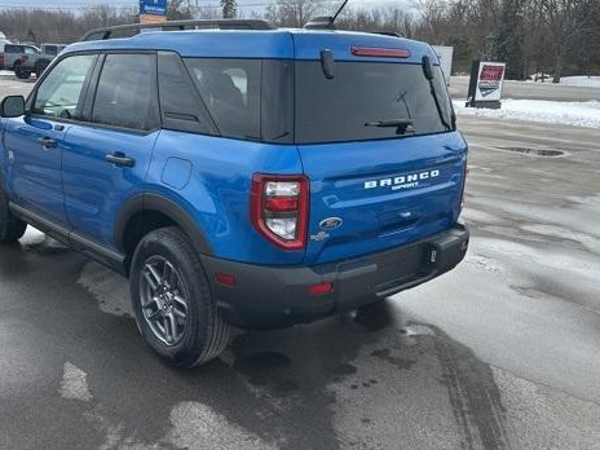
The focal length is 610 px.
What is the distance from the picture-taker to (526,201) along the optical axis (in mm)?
8700

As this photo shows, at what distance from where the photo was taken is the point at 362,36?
137 inches

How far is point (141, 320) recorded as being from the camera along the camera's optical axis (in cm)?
382

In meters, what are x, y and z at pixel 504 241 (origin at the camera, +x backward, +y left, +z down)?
(-6.67, -2.17, 0.17)

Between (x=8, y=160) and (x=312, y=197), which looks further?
(x=8, y=160)

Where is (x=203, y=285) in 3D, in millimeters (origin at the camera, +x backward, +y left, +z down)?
(-3358, 534, 332)

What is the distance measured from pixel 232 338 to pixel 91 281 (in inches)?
61.6

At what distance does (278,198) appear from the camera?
2.97 m

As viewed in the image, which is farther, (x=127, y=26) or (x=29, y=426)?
(x=127, y=26)

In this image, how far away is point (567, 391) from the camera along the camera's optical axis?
3679 millimetres

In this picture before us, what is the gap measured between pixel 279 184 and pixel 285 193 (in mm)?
52

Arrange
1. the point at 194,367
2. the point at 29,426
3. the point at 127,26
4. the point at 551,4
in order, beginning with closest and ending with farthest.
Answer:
the point at 29,426 < the point at 194,367 < the point at 127,26 < the point at 551,4

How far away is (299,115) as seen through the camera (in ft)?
10.1

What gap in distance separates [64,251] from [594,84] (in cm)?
6042

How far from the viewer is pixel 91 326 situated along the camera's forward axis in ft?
13.6

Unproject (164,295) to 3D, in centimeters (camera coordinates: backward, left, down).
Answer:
(-368, 82, 43)

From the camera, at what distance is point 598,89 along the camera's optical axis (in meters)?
48.2

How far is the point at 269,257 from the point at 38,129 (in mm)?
2601

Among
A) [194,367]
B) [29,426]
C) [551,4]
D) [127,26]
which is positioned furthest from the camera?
[551,4]

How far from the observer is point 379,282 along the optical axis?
3491 mm

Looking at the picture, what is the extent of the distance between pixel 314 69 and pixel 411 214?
107 cm

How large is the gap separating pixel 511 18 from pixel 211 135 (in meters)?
64.6
